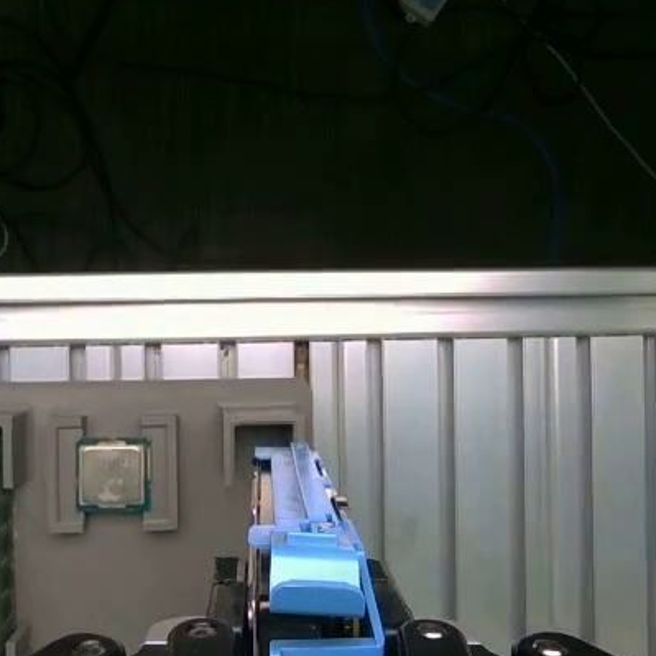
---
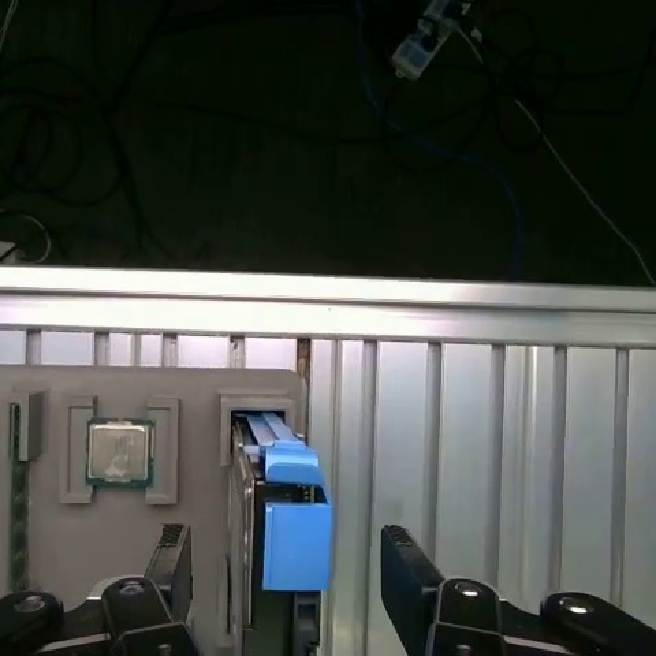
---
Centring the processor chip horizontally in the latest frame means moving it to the right.
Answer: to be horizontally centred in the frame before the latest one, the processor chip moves right.
